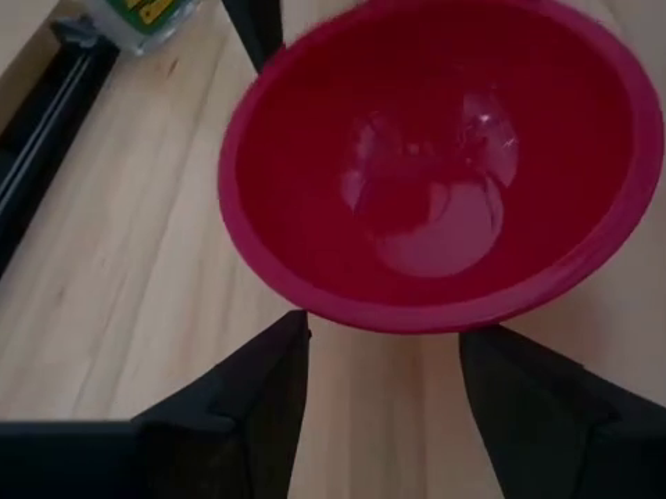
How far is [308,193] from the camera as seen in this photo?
153 mm

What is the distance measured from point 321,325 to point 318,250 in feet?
0.184

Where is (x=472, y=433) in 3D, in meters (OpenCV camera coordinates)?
(0.045, 0.059, 0.142)

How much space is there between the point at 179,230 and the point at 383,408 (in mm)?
163

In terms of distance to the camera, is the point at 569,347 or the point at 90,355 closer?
the point at 569,347

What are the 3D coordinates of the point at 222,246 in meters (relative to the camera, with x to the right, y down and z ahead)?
(-0.058, -0.002, 0.240)

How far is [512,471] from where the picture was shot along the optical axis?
79mm

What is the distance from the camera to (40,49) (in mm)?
469

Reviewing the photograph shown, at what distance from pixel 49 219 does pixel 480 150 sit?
0.309 meters

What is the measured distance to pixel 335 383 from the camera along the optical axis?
171 mm

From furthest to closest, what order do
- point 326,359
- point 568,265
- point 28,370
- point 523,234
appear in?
point 28,370, point 326,359, point 523,234, point 568,265

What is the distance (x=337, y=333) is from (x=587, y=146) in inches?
4.41

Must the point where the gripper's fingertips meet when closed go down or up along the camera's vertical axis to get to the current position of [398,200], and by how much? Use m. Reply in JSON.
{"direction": "up", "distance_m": 0.037}

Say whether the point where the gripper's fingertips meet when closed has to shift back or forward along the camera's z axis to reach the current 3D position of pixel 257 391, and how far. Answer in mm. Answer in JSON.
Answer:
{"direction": "back", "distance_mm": 44}

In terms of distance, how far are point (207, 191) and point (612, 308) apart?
21.8 cm

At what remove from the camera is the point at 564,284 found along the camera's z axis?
85 mm

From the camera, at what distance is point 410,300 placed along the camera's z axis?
133mm

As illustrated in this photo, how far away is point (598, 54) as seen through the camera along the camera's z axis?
11.2cm

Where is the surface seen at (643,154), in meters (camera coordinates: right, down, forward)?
(0.066, -0.020, 0.092)

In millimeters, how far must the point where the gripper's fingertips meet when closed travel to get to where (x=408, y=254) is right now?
46

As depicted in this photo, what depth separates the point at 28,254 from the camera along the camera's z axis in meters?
0.313

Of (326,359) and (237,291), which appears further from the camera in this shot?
(237,291)

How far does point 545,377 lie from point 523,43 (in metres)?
0.106

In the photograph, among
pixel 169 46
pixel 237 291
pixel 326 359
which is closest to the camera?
pixel 326 359

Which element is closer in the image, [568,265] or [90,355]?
[568,265]

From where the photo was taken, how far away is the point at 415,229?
15.3 centimetres

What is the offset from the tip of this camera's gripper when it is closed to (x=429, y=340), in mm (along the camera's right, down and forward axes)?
(20, 14, 56)
